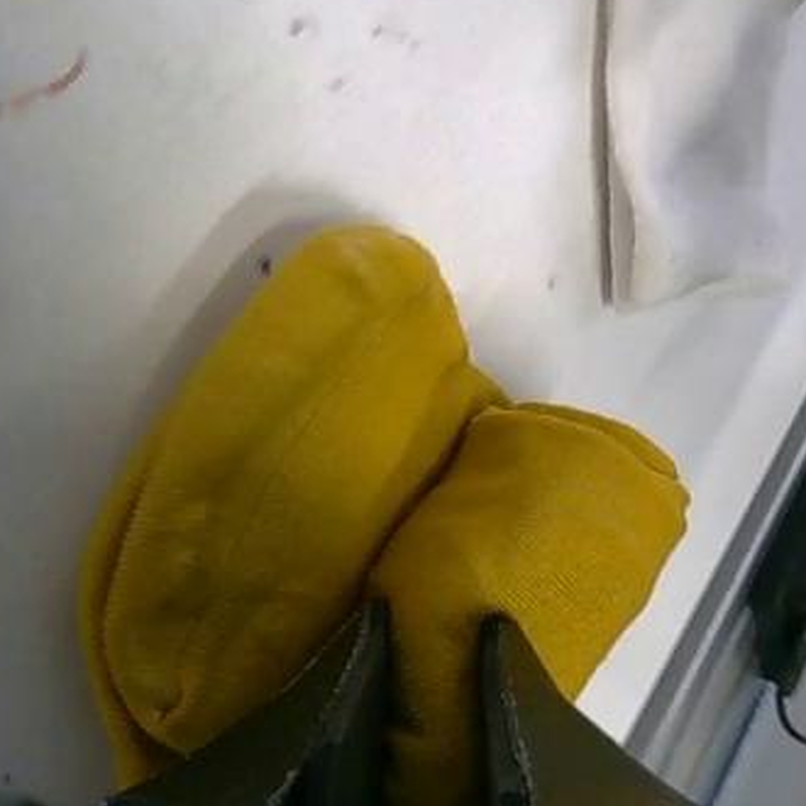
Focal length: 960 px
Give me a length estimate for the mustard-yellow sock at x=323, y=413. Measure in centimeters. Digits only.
7.8
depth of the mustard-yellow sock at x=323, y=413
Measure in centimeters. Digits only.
13.1
